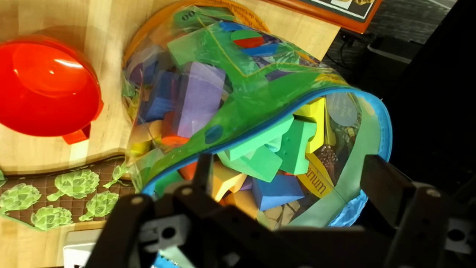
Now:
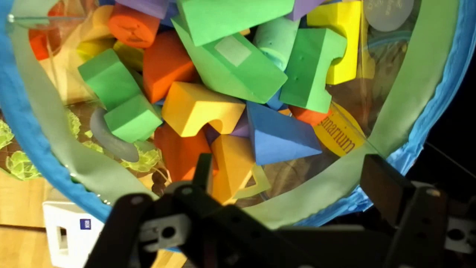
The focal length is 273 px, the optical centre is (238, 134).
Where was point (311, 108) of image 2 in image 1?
[296, 173]
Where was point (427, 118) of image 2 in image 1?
hidden
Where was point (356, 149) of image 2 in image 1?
[328, 194]
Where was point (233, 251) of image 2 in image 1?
on the gripper
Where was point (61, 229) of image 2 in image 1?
[75, 265]
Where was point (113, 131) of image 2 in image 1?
hidden
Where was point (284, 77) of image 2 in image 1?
[280, 161]
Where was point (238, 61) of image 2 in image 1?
[250, 156]
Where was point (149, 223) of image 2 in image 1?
on the gripper
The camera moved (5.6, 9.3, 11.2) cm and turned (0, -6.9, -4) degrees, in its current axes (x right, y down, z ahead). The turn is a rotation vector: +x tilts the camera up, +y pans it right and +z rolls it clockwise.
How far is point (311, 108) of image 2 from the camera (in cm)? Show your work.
Same point in image 1: (296, 173)
Lens distortion: small
Without the rotation = (296, 173) rotated by (0, 6.9, 4) degrees = (328, 180)
Disparity in y = 180 - 108 = 72 px
Pixels from centre = 180 - 134 = 46 px
Depth = (focal length · move down - pixels from centre · move ahead) / disparity = (273 · 9.3 - 46 · 11.2) / 72 = (2538.9 - 515.2) / 72 = 2023.7 / 72 = 28.1 cm
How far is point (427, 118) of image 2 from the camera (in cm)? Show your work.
Same point in image 1: hidden, so can't triangulate
Estimated depth ≈ 23.7 cm
